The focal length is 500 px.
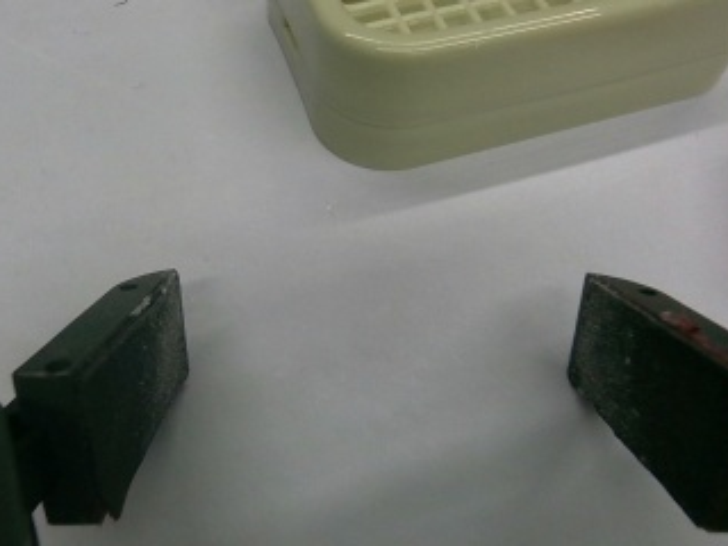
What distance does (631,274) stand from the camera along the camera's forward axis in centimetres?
11.7

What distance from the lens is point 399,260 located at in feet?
0.378

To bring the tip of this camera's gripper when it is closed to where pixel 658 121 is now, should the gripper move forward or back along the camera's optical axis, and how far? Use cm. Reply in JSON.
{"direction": "forward", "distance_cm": 2.7}

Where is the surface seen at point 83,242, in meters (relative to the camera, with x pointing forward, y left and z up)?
(0.112, 0.067, 0.007)

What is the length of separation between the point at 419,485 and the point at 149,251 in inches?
3.06

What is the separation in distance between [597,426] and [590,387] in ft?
0.042

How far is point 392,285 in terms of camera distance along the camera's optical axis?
11.2 cm

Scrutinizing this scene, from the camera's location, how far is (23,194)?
0.117 metres

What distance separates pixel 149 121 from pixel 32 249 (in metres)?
0.045

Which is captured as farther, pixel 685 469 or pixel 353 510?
pixel 353 510

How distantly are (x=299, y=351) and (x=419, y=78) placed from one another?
0.207ft

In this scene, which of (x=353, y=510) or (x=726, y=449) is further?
(x=353, y=510)

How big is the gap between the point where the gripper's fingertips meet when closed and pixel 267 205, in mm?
36

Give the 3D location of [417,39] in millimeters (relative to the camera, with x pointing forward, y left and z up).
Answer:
(102, -11, 48)

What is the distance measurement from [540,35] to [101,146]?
4.32 inches

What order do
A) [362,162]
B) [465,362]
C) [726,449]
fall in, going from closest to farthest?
[726,449]
[465,362]
[362,162]

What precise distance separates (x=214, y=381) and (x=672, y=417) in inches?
3.09

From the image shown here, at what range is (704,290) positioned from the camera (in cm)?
11.7

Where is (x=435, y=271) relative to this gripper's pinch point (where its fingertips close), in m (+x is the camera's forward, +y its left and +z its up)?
(0.001, -0.015, 0.008)

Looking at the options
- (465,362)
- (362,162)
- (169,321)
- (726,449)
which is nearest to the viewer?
(726,449)

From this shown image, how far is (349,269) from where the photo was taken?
0.113 meters

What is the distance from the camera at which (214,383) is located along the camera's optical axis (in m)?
0.099

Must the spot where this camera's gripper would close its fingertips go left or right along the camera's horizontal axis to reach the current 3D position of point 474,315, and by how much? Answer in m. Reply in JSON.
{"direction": "right", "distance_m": 0.022}

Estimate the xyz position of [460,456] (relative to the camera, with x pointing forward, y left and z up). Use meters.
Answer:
(0.096, -0.018, -0.035)

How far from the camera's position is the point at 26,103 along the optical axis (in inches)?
5.18

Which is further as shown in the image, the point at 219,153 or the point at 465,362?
the point at 219,153

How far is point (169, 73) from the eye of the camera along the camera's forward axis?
0.459 ft
